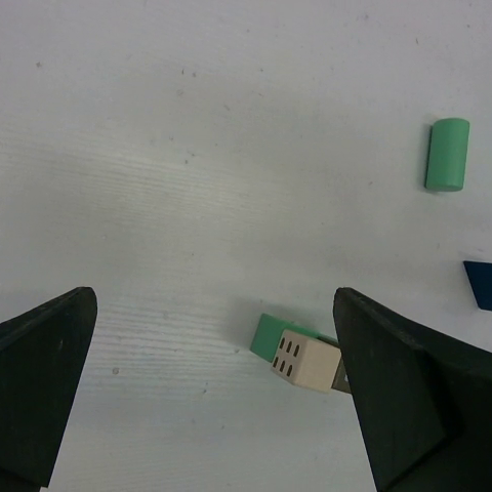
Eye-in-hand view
[request] Looking at the image, is the green block seen at (265,340) situated on the gripper's left or right? Tell me briefly.
[reply] Hmm, right.
[request] For alignment with the green cylinder seen at (448,148), is a left correction of the hand required? Reply YES or NO.
[reply] NO
[request] If the end effector travels 27 centimetres straight along where it's pointed, does it stop short of the green cylinder seen at (448,148)? Reply YES or NO.
[reply] NO
[request] Going 7.1 centimetres along the direction the fingers point: short of the green block seen at (265,340) still? Reply YES or NO.
[reply] NO
